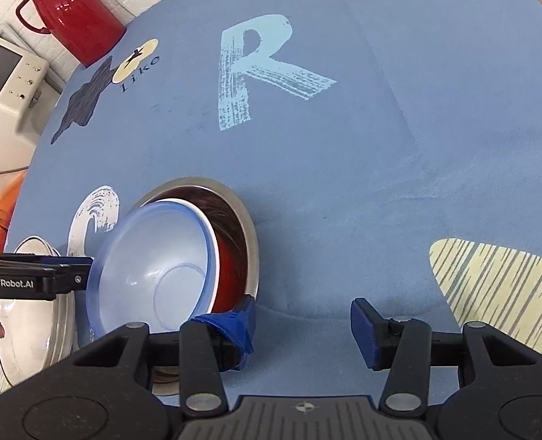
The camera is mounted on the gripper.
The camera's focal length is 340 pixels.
* **viewer distance to the spot at pixel [125, 161]:** 38.3cm.
* **the spot at pixel [295, 194] distance from lens:** 24.9cm.
* **farthest of the spot at pixel [454, 9] and the spot at pixel [170, 68]:** The spot at pixel [170, 68].
* **the spot at pixel [346, 90] z distance from camera:** 27.2cm.
